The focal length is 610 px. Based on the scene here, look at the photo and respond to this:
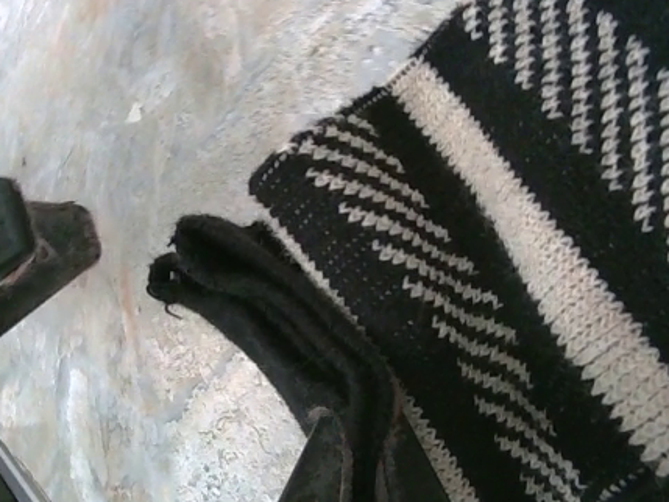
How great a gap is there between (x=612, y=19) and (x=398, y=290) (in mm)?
50

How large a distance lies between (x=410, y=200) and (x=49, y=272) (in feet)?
0.321

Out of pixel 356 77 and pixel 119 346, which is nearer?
pixel 356 77

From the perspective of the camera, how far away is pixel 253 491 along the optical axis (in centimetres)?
15.9

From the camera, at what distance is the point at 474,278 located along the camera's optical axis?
95 millimetres

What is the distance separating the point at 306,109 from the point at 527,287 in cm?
8.5

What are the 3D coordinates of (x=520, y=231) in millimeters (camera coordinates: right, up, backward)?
(28, 3, -90)

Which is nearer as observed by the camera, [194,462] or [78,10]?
[194,462]

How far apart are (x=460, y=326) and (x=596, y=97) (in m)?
0.039

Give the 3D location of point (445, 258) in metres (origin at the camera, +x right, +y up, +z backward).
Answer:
(0.018, -0.001, -0.098)

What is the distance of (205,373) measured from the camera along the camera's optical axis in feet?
0.588

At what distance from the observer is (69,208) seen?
0.154 meters

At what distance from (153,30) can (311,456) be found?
0.630 feet

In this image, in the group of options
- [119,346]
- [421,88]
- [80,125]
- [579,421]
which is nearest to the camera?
[579,421]

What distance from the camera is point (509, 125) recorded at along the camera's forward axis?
0.304 ft

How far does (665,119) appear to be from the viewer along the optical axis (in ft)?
0.249

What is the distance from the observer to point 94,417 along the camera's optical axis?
23.5 cm

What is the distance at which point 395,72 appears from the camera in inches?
5.09

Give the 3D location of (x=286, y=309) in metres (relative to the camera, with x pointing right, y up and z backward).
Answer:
(-0.009, -0.011, -0.119)

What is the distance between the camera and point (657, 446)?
7.4cm

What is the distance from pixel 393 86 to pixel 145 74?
0.137m

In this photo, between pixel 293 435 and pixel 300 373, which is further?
pixel 293 435

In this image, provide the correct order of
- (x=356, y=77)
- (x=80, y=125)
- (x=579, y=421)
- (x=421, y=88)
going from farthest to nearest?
(x=80, y=125) → (x=356, y=77) → (x=421, y=88) → (x=579, y=421)
